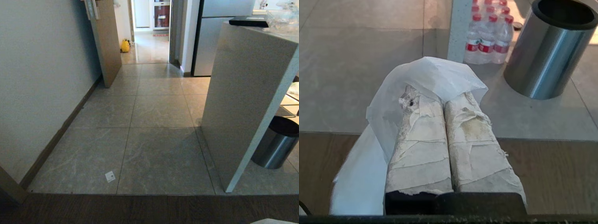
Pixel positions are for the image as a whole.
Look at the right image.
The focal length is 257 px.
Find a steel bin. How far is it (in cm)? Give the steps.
Pixel: (548, 50)
Edge pixels: (520, 33), (577, 61)
Apparent span = √((577 - 520)² + (61 - 33)²) = 64 px
Physical span ≈ 21.4 cm
Depth = focal length × physical span / apparent span = 257 × 21.4 / 64 = 85.9 cm
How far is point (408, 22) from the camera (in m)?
1.37
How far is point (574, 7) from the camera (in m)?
0.89
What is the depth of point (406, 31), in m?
1.31
